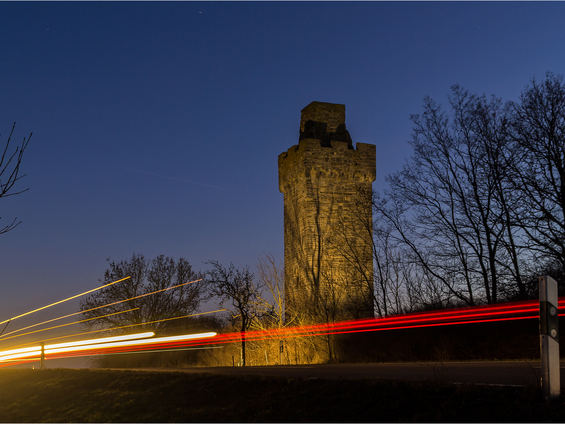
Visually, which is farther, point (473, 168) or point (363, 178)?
point (363, 178)

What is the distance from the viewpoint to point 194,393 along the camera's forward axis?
12486mm

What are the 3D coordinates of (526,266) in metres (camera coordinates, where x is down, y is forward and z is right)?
(2.02, 21.00, 9.00)

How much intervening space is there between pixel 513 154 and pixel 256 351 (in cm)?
1607

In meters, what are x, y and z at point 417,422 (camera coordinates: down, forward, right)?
(2.55, 6.90, 1.63)

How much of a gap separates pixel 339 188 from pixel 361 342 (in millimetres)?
10297

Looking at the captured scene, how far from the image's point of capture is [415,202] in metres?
25.7

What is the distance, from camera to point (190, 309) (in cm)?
4816

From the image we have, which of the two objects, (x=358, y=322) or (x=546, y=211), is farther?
(x=358, y=322)

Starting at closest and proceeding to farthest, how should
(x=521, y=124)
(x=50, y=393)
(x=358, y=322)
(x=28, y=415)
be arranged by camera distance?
1. (x=28, y=415)
2. (x=50, y=393)
3. (x=521, y=124)
4. (x=358, y=322)

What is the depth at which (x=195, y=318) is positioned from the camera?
166 ft

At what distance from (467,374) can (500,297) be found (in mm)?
13094

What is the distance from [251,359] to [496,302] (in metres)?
13.6

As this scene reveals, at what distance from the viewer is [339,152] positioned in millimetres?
33167

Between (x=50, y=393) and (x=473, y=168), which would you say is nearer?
(x=50, y=393)

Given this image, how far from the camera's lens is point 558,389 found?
246 inches

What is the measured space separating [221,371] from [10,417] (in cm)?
533

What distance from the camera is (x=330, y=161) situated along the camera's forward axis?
1290 inches

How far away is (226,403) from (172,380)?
4144 mm

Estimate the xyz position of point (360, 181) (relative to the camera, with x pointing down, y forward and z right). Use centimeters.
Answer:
(-182, 3355, 462)

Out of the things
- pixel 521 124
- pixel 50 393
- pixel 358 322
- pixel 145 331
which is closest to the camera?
pixel 50 393

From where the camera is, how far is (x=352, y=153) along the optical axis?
33607 millimetres

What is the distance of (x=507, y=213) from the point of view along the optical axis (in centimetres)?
2184
